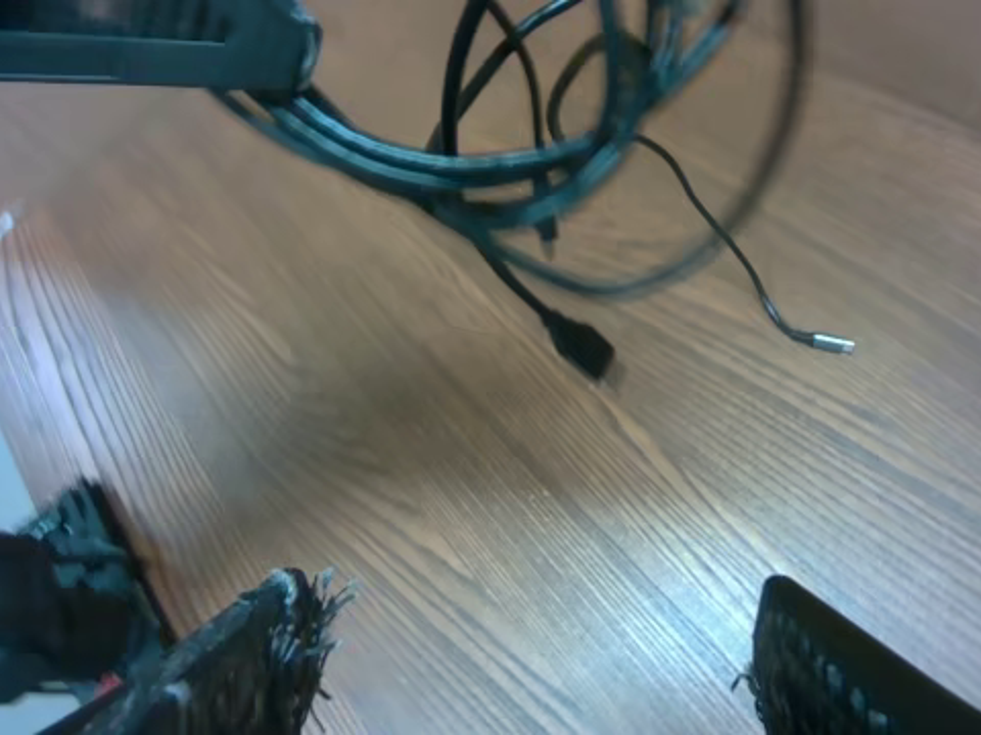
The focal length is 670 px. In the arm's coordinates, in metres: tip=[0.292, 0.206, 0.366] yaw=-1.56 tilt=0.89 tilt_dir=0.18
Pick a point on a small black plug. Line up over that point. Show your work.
Small black plug: at (581, 344)
Where the gripper would land: (662, 661)
Gap right in the picture ≈ -0.050 m
Gap up in the picture ≈ 0.237 m
Picture right, in the arm's axes = (cos(yaw), sin(yaw)) = (cos(-1.56), sin(-1.56)) = (0.011, -1.000)
Picture up, in the arm's axes = (-sin(yaw), cos(yaw)) = (1.000, 0.011)
Move = gap right × picture right + gap up × picture up = -0.050 × (0.011, -1.000) + 0.237 × (1.000, 0.011) = (0.236, 0.053) m
Goal = tip + move = (0.292, 0.206) + (0.236, 0.053) = (0.528, 0.259) m
Length of the move = √(0.236² + 0.053²) = 0.242 m
Already lined up (within 0.02 m)? 0.242 ≥ 0.02, so no
